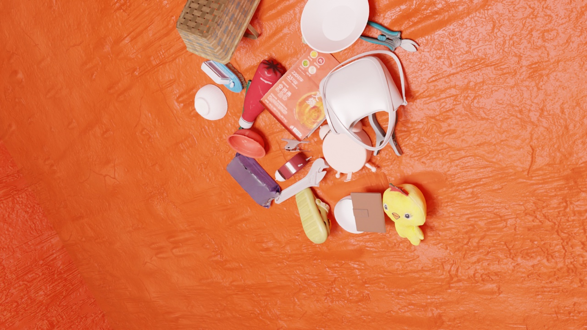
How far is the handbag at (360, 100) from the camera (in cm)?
103.0
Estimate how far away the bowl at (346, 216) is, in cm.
122.5
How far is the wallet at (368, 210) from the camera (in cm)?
115.7
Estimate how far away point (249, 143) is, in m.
1.304
